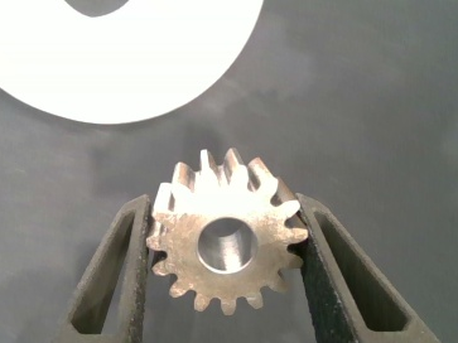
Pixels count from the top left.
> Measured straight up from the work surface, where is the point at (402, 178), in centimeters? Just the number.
0.0
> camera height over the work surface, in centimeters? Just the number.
20.1
